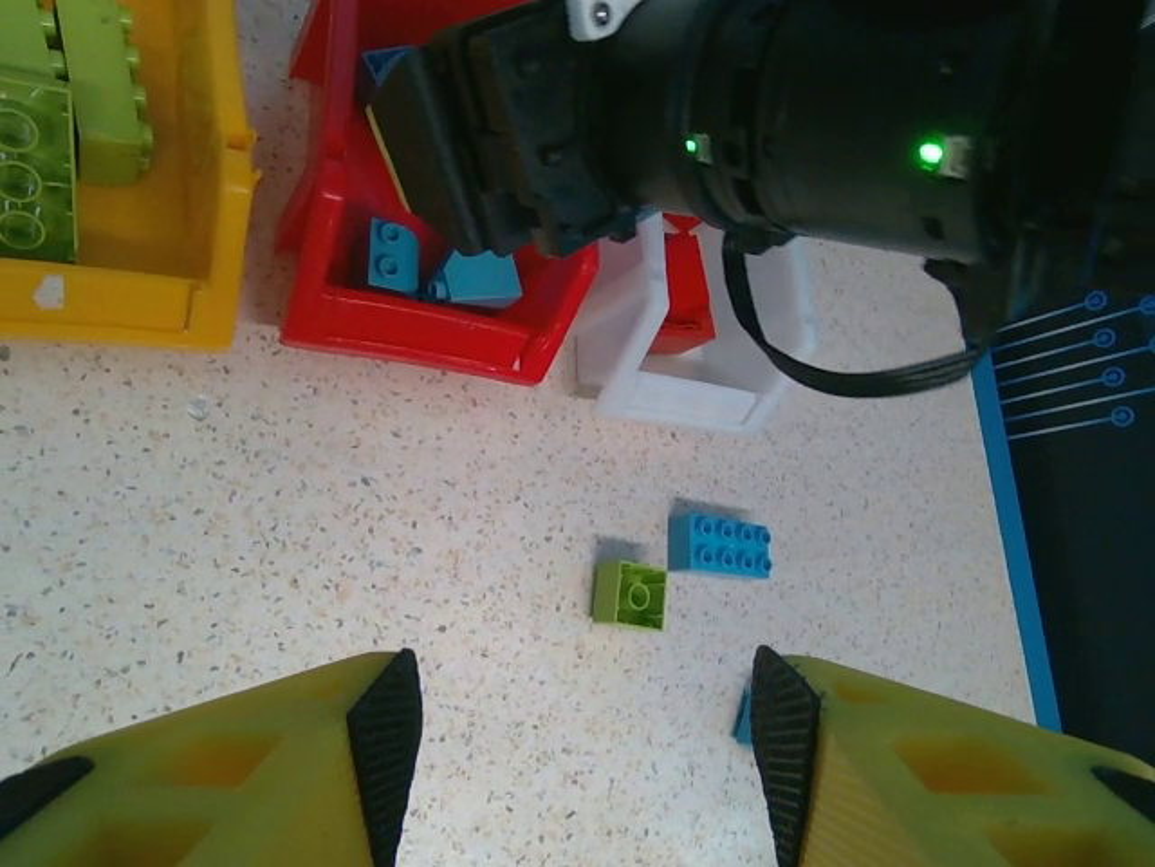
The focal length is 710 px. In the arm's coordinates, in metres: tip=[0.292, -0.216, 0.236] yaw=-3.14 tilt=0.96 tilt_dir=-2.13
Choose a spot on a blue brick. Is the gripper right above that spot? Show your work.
Blue brick: at (720, 542)
Where the gripper would land: (239, 657)
Offset right in the image ≈ 0.241 m
Offset up in the image ≈ 0.063 m
Image right, in the arm's axes = (cos(yaw), sin(yaw)) = (cos(-3.14), sin(-3.14)) = (-1.000, -0.002)
Image up, in the arm's axes = (-sin(yaw), cos(yaw)) = (0.002, -1.000)
Move = offset right * image right + offset up * image up = 0.241 * (-1.000, -0.002) + 0.063 * (0.002, -1.000) = (-0.241, -0.063) m
Target = tip + move = (0.292, -0.216) + (-0.241, -0.063) = (0.051, -0.279) m
Distance to move = sqrt((-0.241)^2 + (-0.063)^2) = 0.249 m
Lined up (within 0.02 m)? 0.249 >= 0.02, so no
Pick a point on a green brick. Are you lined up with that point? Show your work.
Green brick: at (628, 591)
Where the gripper would land: (239, 657)
Offset right in the image ≈ 0.172 m
Offset up in the image ≈ 0.033 m
Image right, in the arm's axes = (cos(yaw), sin(yaw)) = (cos(-3.14), sin(-3.14)) = (-1.000, -0.002)
Image up, in the arm's axes = (-sin(yaw), cos(yaw)) = (0.002, -1.000)
Move = offset right * image right + offset up * image up = 0.172 * (-1.000, -0.002) + 0.033 * (0.002, -1.000) = (-0.172, -0.033) m
Target = tip + move = (0.292, -0.216) + (-0.172, -0.033) = (0.120, -0.249) m
Distance to move = sqrt((-0.172)^2 + (-0.033)^2) = 0.175 m
Lined up (within 0.02 m)? 0.175 >= 0.02, so no
